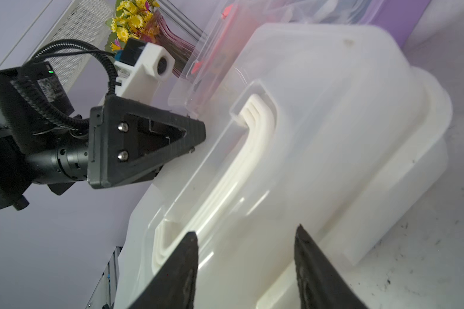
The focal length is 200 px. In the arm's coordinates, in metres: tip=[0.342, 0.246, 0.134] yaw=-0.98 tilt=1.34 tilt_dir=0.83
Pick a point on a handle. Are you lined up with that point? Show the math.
Handle: pixel (237, 172)
Going straight down, the gripper lands at: (291, 258)
Offset right in the image: about 0.007 m (as if seen from straight overhead; perspective puts the point's pixel left of the landing spot)
Offset up in the image: about 0.028 m
Image right, in the arm's axes = (cos(yaw), sin(yaw)) = (cos(-0.98), sin(-0.98)) = (0.557, -0.830)
Image up, in the arm's axes = (-sin(yaw), cos(yaw)) = (0.830, 0.557)
Move = offset right * image right + offset up * image up = 0.007 * (0.557, -0.830) + 0.028 * (0.830, 0.557) = (0.027, 0.010) m
Goal = tip + move = (0.342, 0.246) + (0.027, 0.010) = (0.369, 0.256) m
Distance to move = sqrt(0.027^2 + 0.010^2) = 0.029 m
Lined up (within 0.02 m)? 0.029 >= 0.02, so no
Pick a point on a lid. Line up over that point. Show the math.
Lid: pixel (316, 108)
Going straight down, the gripper lands at: (291, 258)
Offset right in the image: about 0.053 m
Offset up in the image: about 0.044 m
Image right, in the arm's axes = (cos(yaw), sin(yaw)) = (cos(-0.98), sin(-0.98)) = (0.557, -0.830)
Image up, in the arm's axes = (-sin(yaw), cos(yaw)) = (0.830, 0.557)
Move = offset right * image right + offset up * image up = 0.053 * (0.557, -0.830) + 0.044 * (0.830, 0.557) = (0.066, -0.019) m
Goal = tip + move = (0.342, 0.246) + (0.066, -0.019) = (0.408, 0.227) m
Distance to move = sqrt(0.066^2 + (-0.019)^2) = 0.069 m
Already lined up (within 0.02 m)? 0.069 >= 0.02, so no
